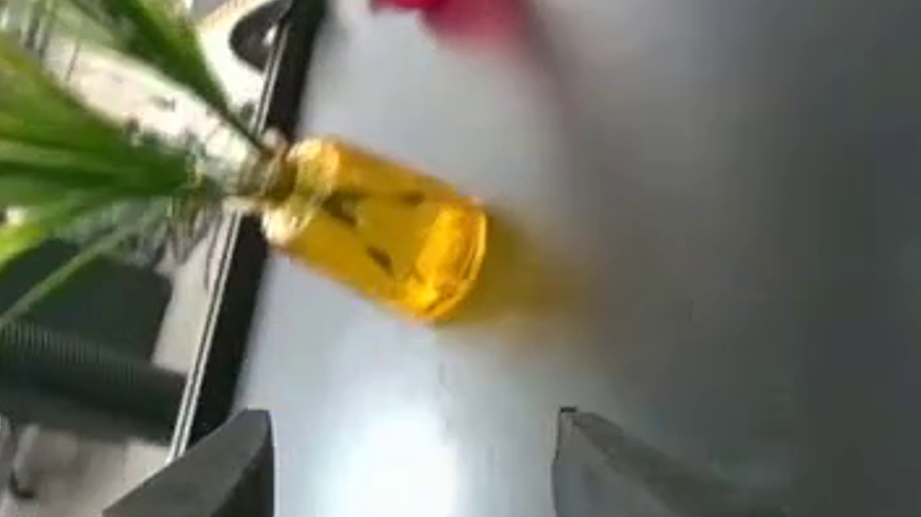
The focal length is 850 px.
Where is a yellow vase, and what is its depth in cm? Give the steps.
Position in the image: (374, 223)
Edge pixels: (350, 285), (402, 168)
Size in pixels = √((402 - 350)² + (285 - 168)²) = 128 px
True size ≈ 5.6 cm
Distance from the camera = focal length · true size / size in pixels = 850 · 5.6 / 128 = 37.2 cm
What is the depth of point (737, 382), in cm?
27.1
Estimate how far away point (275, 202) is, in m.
0.353
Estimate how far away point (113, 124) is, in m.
0.291
